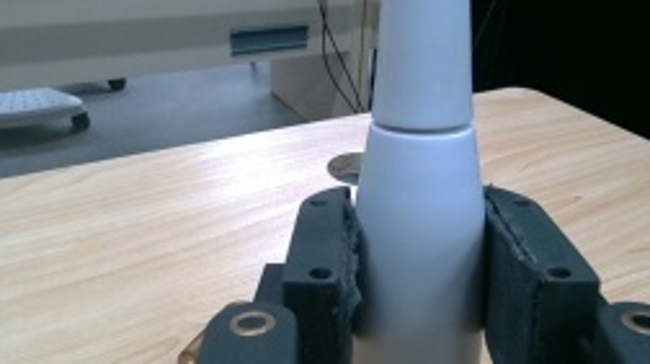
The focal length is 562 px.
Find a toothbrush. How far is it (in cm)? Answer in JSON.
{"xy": [427, 153], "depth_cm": 9.0}
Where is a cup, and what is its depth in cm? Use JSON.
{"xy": [418, 287], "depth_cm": 9.3}
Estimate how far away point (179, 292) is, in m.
0.271
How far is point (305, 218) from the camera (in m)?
0.094
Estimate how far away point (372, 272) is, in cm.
9.5
